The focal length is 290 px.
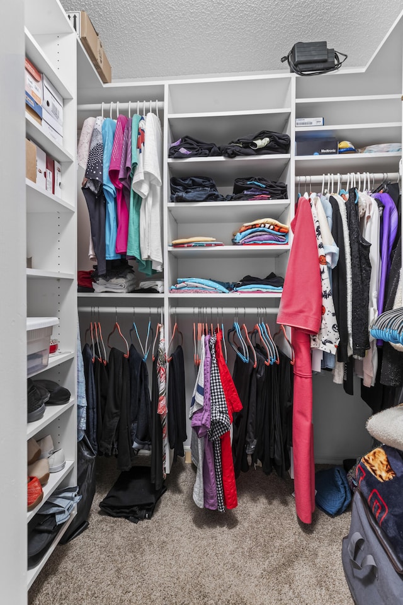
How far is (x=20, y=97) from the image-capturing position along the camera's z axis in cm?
40

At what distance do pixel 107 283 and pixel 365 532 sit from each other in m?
1.64

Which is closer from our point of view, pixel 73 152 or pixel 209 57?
pixel 73 152

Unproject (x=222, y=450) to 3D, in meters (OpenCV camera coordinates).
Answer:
(0.11, 0.76, 1.50)

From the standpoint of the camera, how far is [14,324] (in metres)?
0.38

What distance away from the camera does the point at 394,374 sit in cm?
133

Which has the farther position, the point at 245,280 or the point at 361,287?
the point at 245,280

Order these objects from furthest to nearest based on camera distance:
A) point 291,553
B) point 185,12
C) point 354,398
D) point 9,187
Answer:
1. point 354,398
2. point 185,12
3. point 291,553
4. point 9,187

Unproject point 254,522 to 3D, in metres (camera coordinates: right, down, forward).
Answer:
(0.27, 1.14, 1.52)

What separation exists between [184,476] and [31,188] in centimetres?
180

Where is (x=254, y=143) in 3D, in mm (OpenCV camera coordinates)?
(290, -878, 1609)

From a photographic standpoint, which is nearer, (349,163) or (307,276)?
(307,276)

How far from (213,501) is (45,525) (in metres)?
0.76

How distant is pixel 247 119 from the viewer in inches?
66.9

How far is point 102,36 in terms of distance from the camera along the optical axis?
1.80m

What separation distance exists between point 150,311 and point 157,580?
1.23 m

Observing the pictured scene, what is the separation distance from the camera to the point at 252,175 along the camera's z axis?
1873 millimetres

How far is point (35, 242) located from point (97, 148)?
2.05 feet

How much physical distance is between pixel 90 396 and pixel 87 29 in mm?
1882

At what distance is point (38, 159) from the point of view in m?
1.22

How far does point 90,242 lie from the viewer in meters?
1.67

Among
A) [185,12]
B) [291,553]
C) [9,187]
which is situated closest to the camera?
[9,187]

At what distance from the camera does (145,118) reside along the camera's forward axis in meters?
1.64
